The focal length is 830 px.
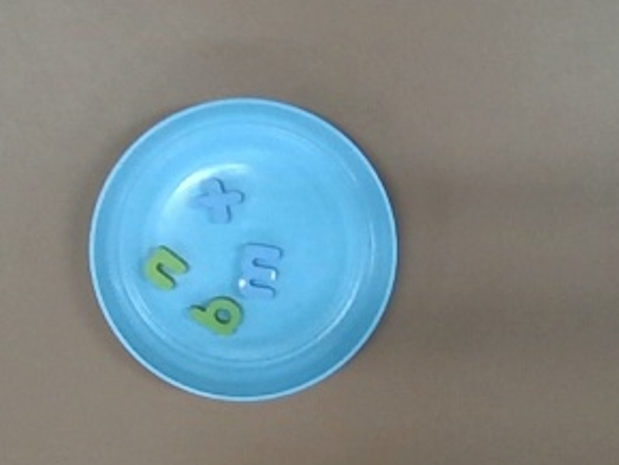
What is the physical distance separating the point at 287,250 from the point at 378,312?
7.4cm

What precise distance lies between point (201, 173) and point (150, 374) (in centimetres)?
14.5

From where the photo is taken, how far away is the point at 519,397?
1.963 feet

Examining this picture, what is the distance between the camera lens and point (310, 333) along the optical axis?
56.8cm

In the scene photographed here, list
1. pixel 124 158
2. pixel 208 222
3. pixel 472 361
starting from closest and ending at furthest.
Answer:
pixel 124 158, pixel 208 222, pixel 472 361

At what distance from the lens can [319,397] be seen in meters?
0.584

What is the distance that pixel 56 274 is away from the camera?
1.815 feet

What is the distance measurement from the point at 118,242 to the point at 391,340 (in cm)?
20.0

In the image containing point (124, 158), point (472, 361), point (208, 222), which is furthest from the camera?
point (472, 361)

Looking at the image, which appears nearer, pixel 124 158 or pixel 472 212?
pixel 124 158

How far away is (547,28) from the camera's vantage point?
1.845 ft

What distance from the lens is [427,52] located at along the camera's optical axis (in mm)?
557

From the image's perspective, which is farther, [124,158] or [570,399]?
[570,399]

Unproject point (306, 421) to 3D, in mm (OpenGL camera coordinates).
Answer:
(-3, -135, -586)

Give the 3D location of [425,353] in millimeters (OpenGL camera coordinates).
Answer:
(82, -86, -586)

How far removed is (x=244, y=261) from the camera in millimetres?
557

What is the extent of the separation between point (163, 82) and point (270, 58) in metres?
0.071

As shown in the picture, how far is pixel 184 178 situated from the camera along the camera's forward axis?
0.547 metres

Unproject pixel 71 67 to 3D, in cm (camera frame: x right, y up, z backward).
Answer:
(-15.5, 10.7, -53.5)

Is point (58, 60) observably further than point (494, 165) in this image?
No

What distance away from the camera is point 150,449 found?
0.578m

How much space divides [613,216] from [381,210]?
0.561ft

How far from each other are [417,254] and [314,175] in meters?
0.091
